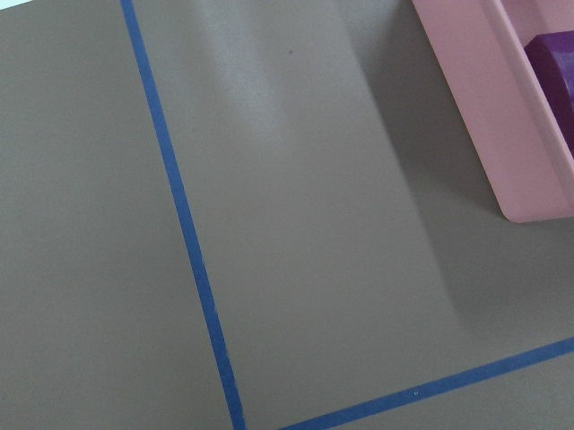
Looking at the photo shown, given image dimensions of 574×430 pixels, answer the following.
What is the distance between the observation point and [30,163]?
341 millimetres

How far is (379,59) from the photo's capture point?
34.7 centimetres

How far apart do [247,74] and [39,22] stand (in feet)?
0.621

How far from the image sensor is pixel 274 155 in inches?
13.27

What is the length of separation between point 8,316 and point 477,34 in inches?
15.69

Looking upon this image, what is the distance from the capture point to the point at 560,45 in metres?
0.311

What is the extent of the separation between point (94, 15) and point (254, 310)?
0.287 meters

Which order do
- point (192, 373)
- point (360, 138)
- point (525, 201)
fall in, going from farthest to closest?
point (360, 138), point (192, 373), point (525, 201)

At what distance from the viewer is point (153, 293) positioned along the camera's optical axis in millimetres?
323

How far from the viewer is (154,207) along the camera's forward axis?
0.333 meters

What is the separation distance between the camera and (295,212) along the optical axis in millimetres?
330

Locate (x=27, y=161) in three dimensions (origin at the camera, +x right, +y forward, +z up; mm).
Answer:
(-213, 341, 46)

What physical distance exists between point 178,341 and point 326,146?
0.627ft

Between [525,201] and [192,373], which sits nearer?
[525,201]

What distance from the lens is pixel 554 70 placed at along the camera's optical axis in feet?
1.015

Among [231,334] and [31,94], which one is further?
[31,94]

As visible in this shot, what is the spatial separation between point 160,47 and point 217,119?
0.082 metres

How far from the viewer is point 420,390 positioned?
0.307 m

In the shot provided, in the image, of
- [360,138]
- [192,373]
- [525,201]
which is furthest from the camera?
[360,138]

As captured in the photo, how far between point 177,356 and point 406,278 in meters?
0.185

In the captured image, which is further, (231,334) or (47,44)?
(47,44)

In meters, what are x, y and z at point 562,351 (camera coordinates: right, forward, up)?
(0.206, 0.310, -0.100)

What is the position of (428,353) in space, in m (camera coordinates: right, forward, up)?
(0.105, 0.312, -0.102)
